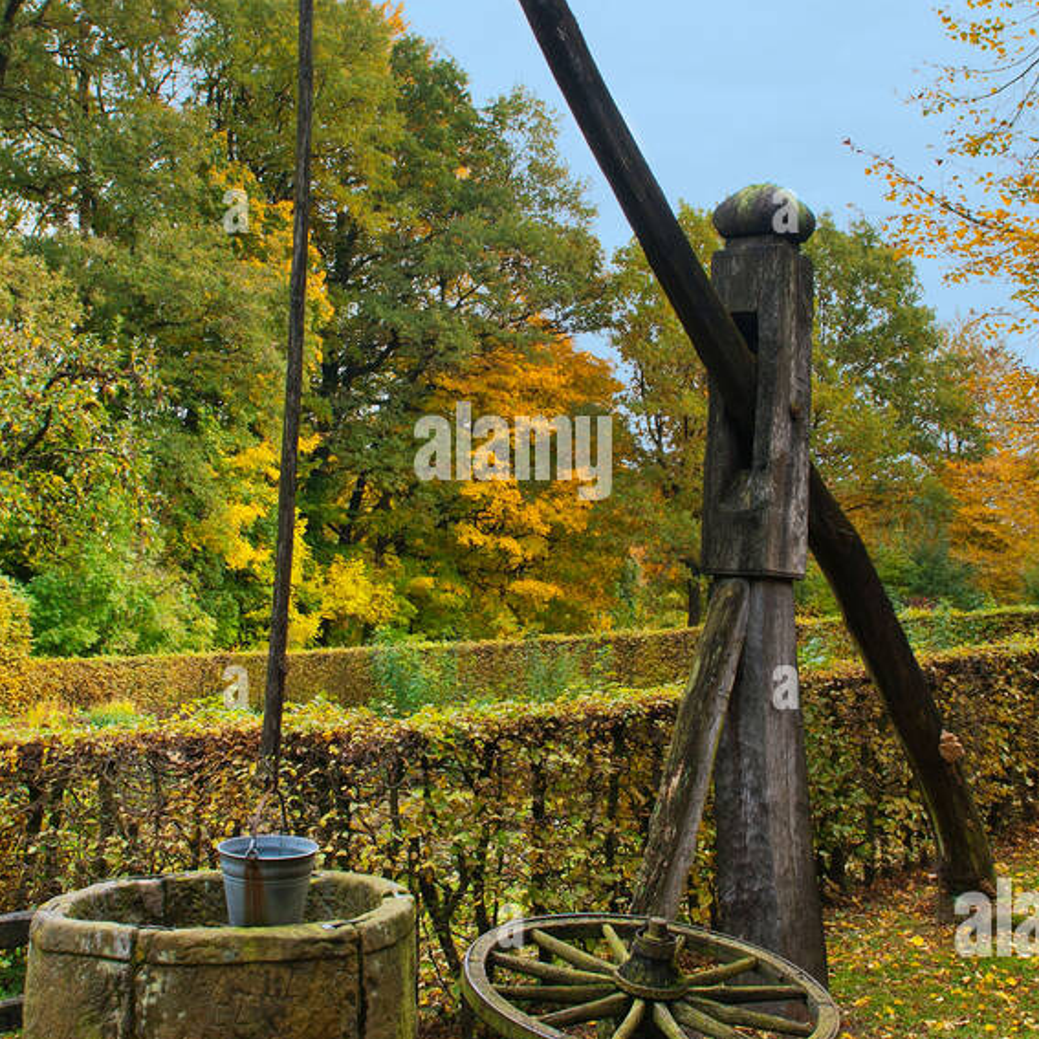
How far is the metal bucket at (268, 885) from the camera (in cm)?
419.5
